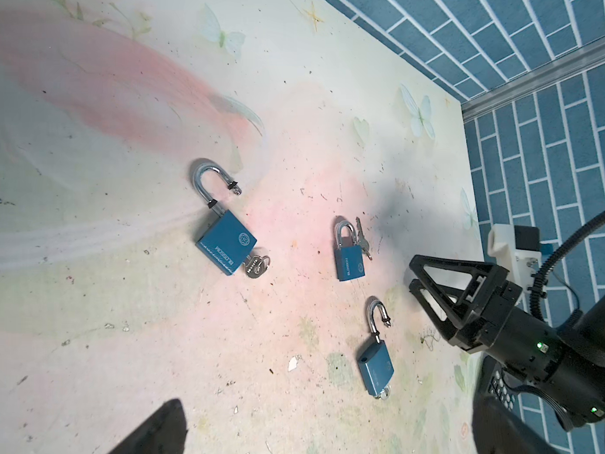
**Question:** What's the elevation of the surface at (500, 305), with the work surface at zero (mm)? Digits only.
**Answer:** 145

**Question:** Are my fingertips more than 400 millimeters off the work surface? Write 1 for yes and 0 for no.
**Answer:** 0

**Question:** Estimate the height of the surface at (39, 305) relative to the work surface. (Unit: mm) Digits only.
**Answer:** 0

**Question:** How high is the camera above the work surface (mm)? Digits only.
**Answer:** 234

